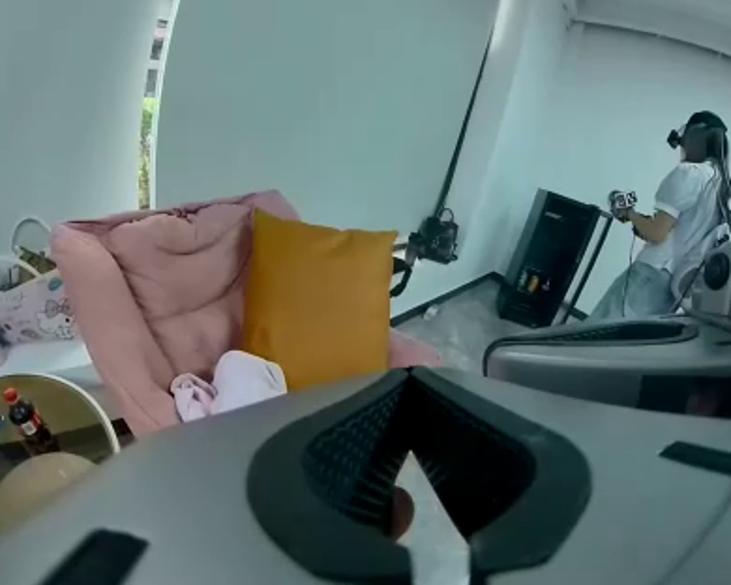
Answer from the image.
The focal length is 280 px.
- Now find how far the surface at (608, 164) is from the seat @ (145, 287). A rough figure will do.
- They're about 286 centimetres apart.
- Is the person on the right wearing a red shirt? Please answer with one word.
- No
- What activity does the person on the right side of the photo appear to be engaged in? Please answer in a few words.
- Operating equipment with a headset
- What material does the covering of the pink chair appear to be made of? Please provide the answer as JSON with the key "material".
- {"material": "fabric"}
